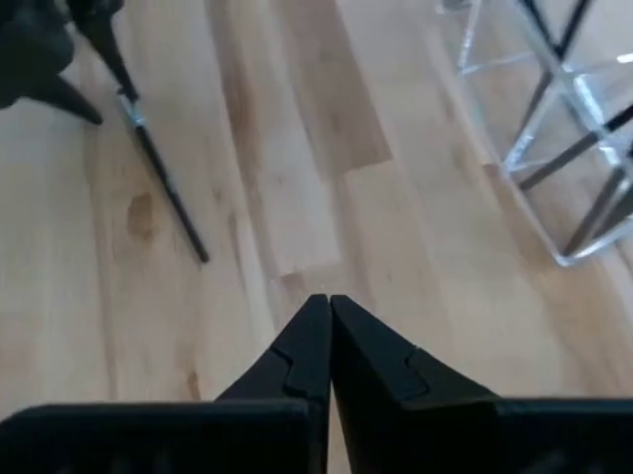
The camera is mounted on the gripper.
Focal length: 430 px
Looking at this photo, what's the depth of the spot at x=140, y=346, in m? About 0.225 meters.
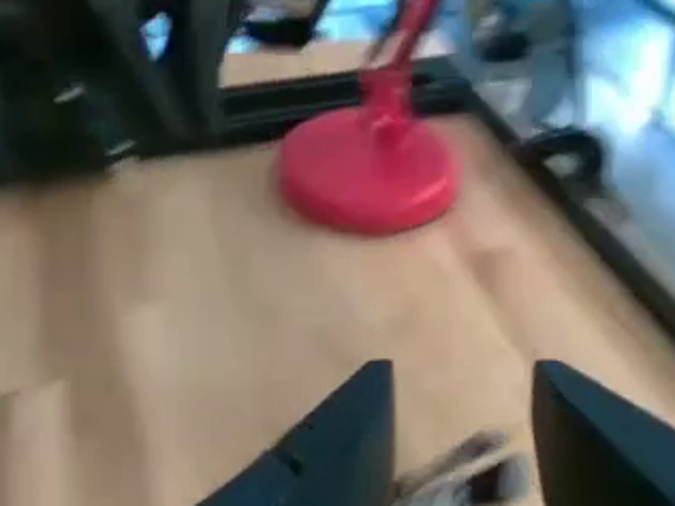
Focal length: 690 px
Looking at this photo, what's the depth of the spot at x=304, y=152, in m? About 0.547 meters.
